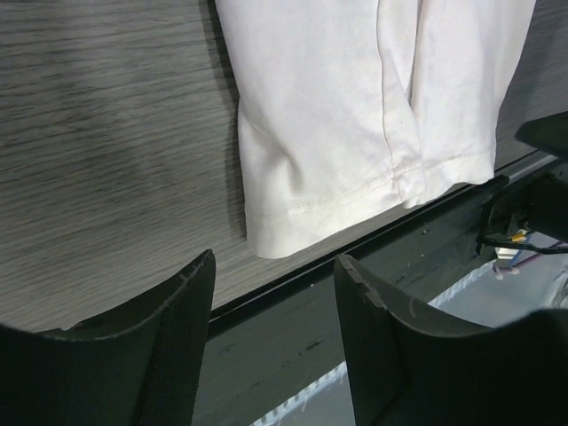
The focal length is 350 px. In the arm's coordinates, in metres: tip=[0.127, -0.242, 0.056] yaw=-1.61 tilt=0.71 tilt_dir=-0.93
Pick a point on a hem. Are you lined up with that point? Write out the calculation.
Hem: at (356, 193)
Spot straight below the gripper: (229, 218)
Error right in the picture ≈ 0.067 m
Error up in the picture ≈ 0.007 m
Picture right, in the arm's axes = (cos(yaw), sin(yaw)) = (cos(-1.61), sin(-1.61)) = (-0.039, -0.999)
Picture up, in the arm's axes = (-sin(yaw), cos(yaw)) = (0.999, -0.039)
Move = error right × picture right + error up × picture up = 0.067 × (-0.039, -0.999) + 0.007 × (0.999, -0.039) = (0.004, -0.067) m
Target = tip + move = (0.127, -0.242) + (0.004, -0.067) = (0.131, -0.309) m
Distance to move = √(0.004² + (-0.067)²) = 0.067 m
Lined up (within 0.02 m)? 0.067 ≥ 0.02, so no
